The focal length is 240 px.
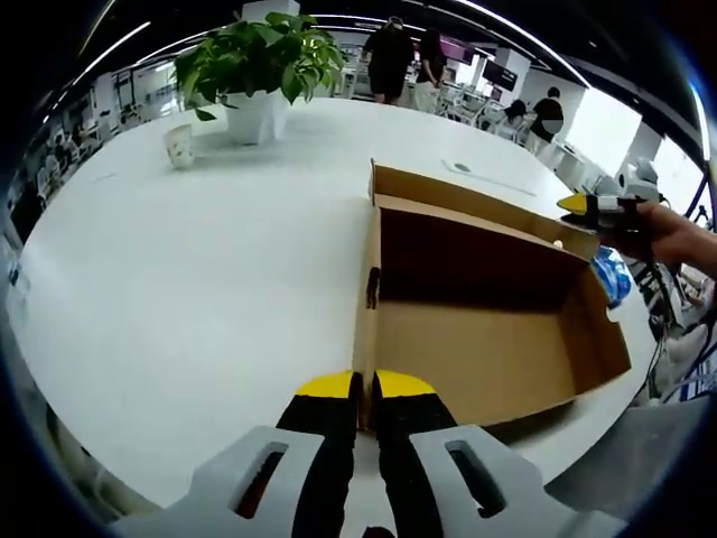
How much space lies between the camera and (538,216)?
0.315 m

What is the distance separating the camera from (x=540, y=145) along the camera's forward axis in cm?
251.8

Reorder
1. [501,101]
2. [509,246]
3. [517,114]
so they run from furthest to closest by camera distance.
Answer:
1. [501,101]
2. [517,114]
3. [509,246]

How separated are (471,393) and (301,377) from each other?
0.141m

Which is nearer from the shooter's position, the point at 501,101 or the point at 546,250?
the point at 546,250

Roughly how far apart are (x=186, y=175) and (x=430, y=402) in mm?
504

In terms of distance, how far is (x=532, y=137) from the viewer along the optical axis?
252.9 cm

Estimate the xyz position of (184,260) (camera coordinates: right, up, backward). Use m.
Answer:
(-0.217, 0.008, -0.219)

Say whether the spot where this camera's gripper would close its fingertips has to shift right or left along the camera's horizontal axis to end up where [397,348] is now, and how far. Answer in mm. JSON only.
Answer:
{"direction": "right", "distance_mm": 27}

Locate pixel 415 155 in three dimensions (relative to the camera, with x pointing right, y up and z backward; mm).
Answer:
(108, 253, -484)

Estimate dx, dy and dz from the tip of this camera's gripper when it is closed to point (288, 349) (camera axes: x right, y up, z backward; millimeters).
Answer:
(-65, -19, -62)

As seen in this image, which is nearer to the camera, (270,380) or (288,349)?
(270,380)

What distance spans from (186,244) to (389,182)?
0.280 meters

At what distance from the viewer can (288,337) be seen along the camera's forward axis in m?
0.192

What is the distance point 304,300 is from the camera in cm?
21.8

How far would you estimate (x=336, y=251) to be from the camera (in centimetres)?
26.4

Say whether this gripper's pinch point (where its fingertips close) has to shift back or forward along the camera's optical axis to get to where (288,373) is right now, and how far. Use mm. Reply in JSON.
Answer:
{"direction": "forward", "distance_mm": 48}

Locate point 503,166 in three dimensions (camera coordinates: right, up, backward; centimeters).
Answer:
(42.3, 31.4, -59.8)

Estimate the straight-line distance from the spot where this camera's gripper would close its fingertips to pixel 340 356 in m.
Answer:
0.073

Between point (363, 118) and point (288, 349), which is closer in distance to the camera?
point (288, 349)

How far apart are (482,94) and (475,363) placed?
13.868 ft

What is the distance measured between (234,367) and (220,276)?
0.333 feet

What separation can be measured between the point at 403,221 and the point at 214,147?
1.664ft

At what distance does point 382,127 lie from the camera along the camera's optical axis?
0.595m

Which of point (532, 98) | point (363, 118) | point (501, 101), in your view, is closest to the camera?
point (363, 118)

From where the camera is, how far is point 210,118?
1.224ft

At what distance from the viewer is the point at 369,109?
743 millimetres
